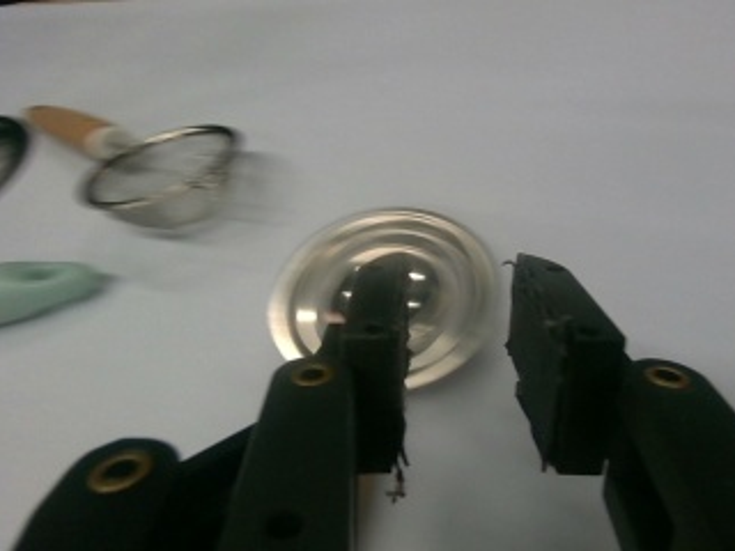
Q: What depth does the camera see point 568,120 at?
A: 22.4 centimeters
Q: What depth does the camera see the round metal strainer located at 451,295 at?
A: 16.6 centimeters
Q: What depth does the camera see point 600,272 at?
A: 16.9 centimeters
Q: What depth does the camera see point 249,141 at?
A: 27.4 centimeters
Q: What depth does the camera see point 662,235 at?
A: 17.2 centimeters
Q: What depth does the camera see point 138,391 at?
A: 18.6 centimeters
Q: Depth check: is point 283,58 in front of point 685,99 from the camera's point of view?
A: no
